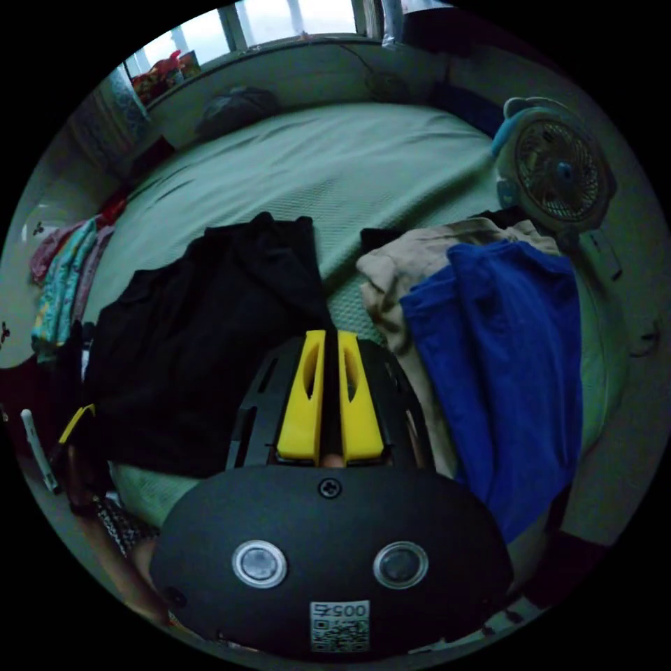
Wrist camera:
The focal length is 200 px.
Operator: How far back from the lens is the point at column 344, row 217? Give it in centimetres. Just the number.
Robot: 23.8
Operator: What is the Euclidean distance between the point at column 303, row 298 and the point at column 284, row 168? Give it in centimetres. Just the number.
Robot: 33.5
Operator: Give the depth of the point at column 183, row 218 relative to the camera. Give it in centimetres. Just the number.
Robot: 29.4
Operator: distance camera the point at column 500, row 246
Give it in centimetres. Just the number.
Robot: 14.0
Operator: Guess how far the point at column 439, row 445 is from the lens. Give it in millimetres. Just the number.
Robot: 126
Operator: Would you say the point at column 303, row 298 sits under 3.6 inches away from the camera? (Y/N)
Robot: N
